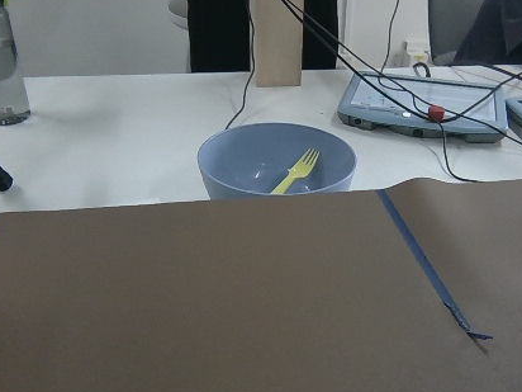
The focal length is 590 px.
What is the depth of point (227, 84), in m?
1.171
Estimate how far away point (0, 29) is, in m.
0.903
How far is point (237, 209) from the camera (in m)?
0.605
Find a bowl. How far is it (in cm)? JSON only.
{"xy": [246, 159], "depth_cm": 78.2}
